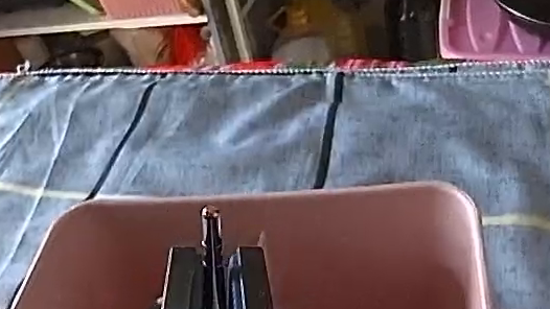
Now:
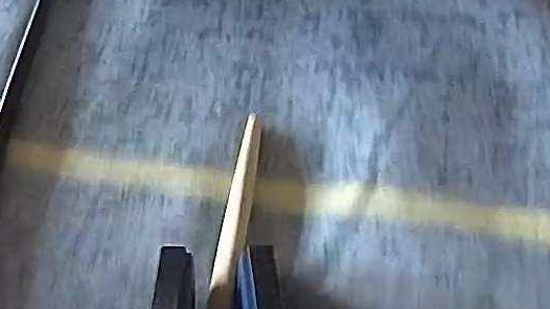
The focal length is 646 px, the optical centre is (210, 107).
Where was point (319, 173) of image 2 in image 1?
out of view
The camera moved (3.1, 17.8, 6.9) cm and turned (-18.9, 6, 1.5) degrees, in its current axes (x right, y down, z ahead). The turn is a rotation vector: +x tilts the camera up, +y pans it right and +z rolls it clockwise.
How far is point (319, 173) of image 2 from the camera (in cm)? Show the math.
Match in image 1: out of view, so can't triangulate
Depth ≈ 13.7 cm
